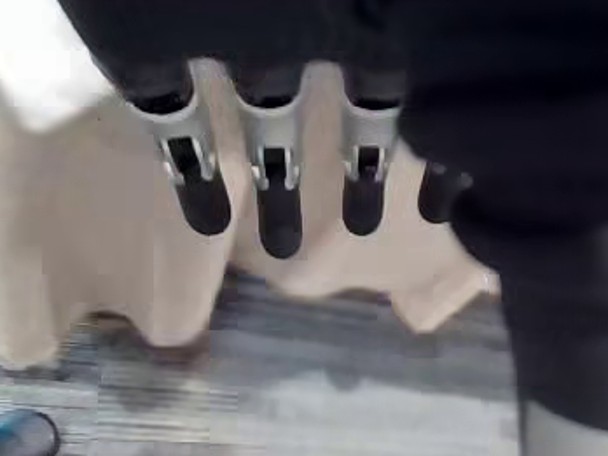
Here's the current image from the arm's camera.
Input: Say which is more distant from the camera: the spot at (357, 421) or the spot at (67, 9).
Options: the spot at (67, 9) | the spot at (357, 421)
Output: the spot at (357, 421)
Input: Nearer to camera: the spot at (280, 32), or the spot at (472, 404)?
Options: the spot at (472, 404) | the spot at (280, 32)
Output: the spot at (280, 32)
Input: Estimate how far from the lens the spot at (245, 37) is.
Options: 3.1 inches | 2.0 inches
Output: 3.1 inches
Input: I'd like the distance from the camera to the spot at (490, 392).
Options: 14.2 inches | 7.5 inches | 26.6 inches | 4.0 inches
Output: 26.6 inches
